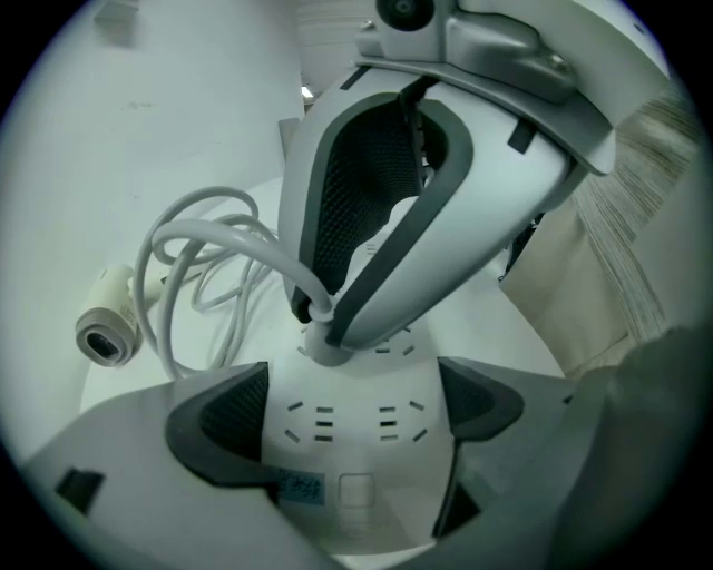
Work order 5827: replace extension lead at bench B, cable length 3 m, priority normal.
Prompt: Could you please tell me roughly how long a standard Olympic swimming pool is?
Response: A standard Olympic swimming pool is 50 metres long.

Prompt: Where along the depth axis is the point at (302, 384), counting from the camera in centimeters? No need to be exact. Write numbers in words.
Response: eight centimetres

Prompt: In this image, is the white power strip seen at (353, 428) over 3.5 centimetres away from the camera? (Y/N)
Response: Y

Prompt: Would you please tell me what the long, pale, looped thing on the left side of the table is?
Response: A power cable

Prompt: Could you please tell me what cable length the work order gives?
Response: The work order gives a cable length of 3 m.

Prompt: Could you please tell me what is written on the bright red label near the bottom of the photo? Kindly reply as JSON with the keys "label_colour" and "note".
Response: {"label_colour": "blue", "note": "The label near the bottom is blue rather than bright red, and its dark writing is too unclear to read."}

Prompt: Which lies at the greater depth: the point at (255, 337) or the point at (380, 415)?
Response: the point at (255, 337)

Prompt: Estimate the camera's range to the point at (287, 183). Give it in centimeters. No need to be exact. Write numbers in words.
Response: seven centimetres

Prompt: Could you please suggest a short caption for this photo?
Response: Grippers around a white power strip

